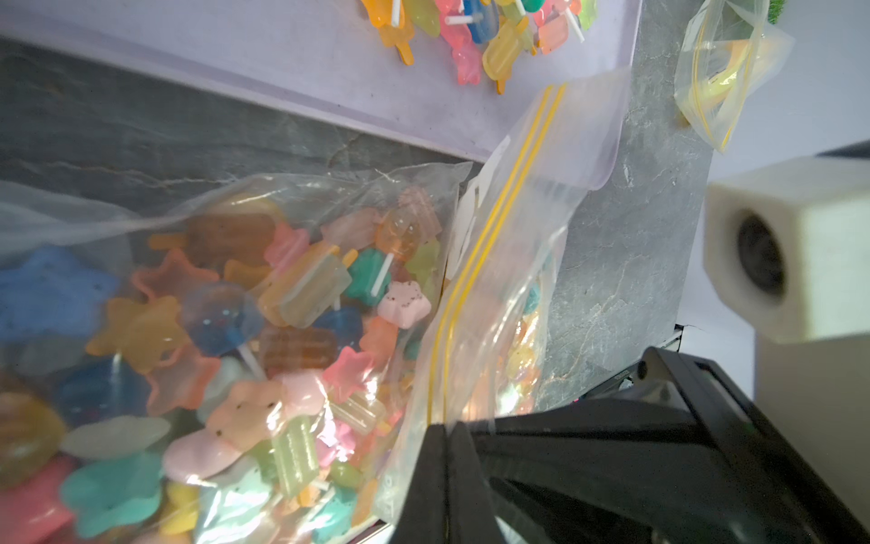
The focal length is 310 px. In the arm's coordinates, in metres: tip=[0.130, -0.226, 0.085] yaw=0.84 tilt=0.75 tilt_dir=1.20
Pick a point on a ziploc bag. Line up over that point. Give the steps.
Ziploc bag: pixel (735, 50)
Where the gripper would land: (370, 380)
Gap right in the image ≈ 0.399 m
Gap up in the image ≈ 0.199 m
Image right, in the arm's axes = (cos(yaw), sin(yaw)) = (cos(0.84), sin(0.84)) = (0.667, 0.745)
Image up, in the arm's axes = (-sin(yaw), cos(yaw)) = (-0.745, 0.667)
Move = gap right * image right + gap up * image up = 0.399 * (0.667, 0.745) + 0.199 * (-0.745, 0.667) = (0.118, 0.430) m
New position = tip + move = (0.130, -0.226) + (0.118, 0.430) = (0.248, 0.204) m
Distance to move = sqrt(0.118^2 + 0.430^2) = 0.446 m
Lined up before the move (within 0.02 m)? 0.446 >= 0.02, so no
